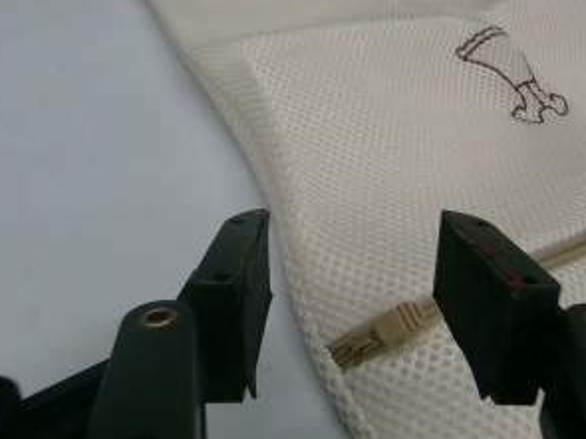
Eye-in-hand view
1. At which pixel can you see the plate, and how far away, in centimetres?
Not in frame.
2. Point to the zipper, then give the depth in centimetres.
(378, 332), 15.4 cm
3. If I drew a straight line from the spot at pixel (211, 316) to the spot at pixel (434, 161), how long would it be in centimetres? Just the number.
17.8
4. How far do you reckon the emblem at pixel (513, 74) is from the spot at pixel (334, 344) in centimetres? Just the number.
22.2
